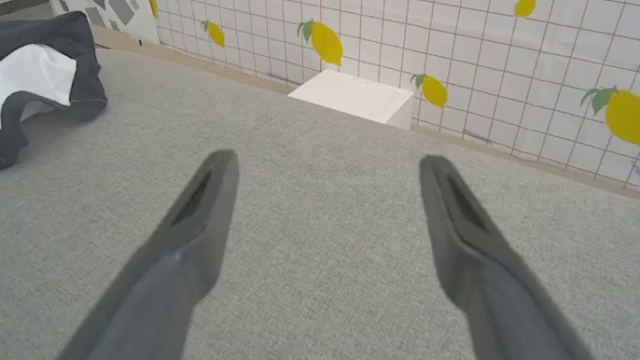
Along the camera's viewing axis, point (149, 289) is 0.081 m out.
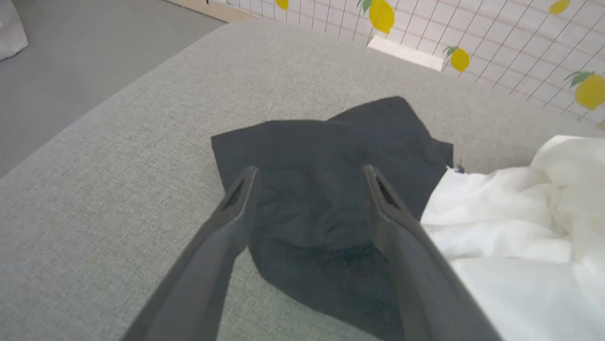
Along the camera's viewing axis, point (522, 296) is 0.135 m out.
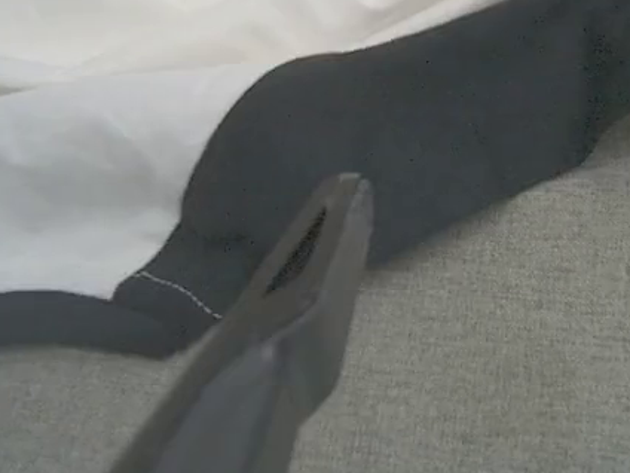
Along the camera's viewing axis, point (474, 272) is 0.178 m out.
